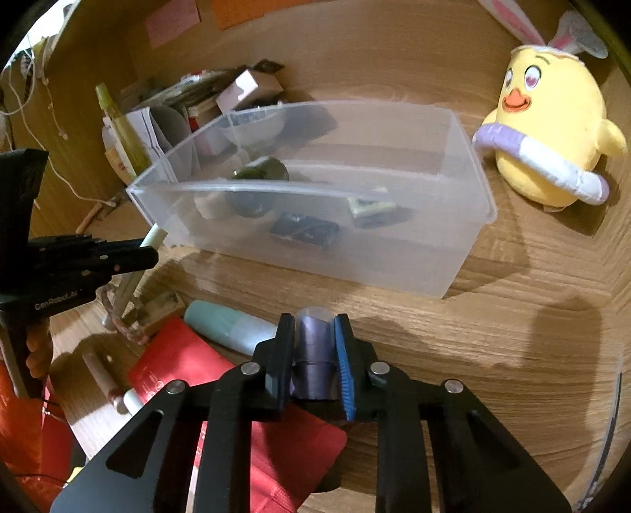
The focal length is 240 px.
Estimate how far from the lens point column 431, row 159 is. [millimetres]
212 millimetres
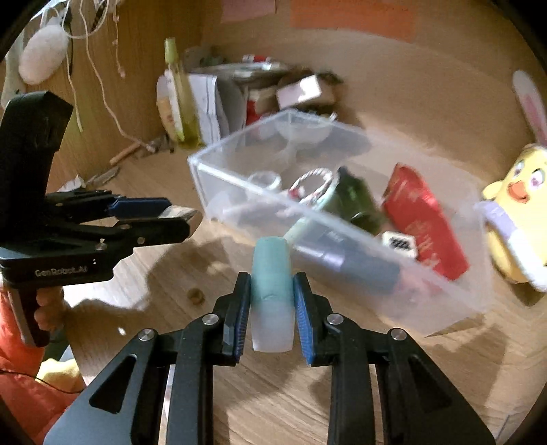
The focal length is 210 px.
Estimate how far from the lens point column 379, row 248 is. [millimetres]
106 millimetres
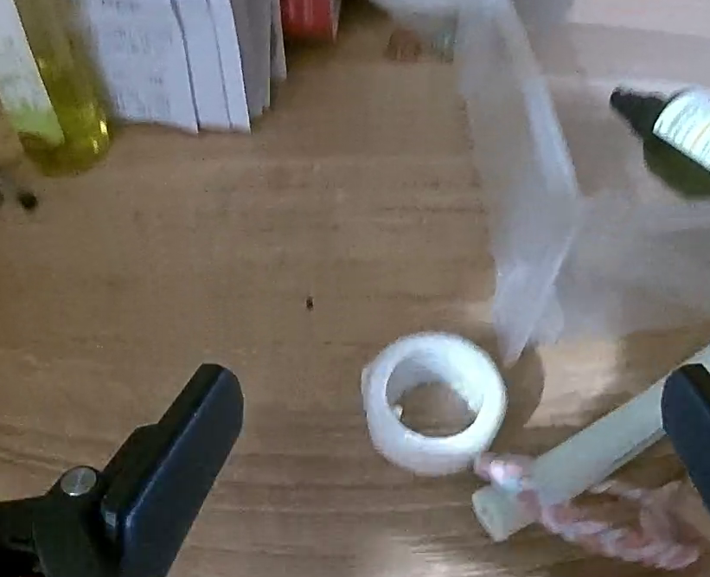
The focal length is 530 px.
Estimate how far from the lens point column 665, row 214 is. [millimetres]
102 millimetres
